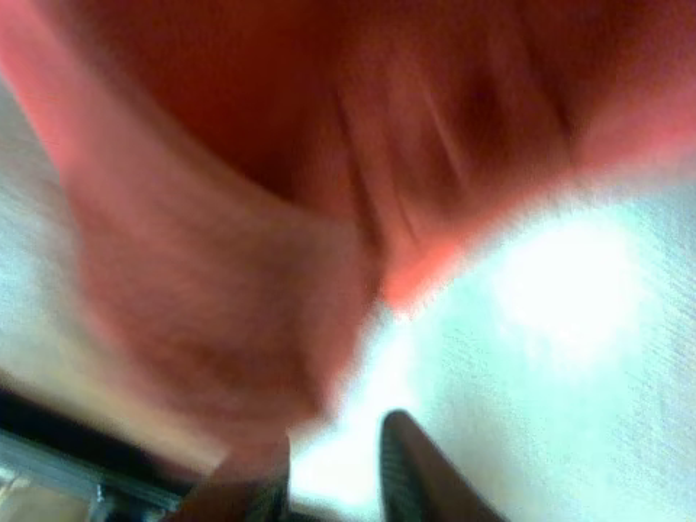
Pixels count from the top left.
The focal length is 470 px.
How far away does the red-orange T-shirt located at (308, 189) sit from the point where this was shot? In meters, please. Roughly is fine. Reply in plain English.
Relative to the camera, the red-orange T-shirt located at (308, 189) sits at a depth of 0.13 meters.
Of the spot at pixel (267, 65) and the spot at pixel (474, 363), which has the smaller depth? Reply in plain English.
In the depth comparison of the spot at pixel (267, 65) and the spot at pixel (474, 363), the closer one is the spot at pixel (267, 65).
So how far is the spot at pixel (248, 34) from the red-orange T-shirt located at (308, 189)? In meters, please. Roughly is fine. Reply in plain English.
The real-world distance between the spot at pixel (248, 34) and the red-orange T-shirt located at (308, 189) is approximately 0.04 meters.
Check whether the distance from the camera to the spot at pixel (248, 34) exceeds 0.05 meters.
Yep
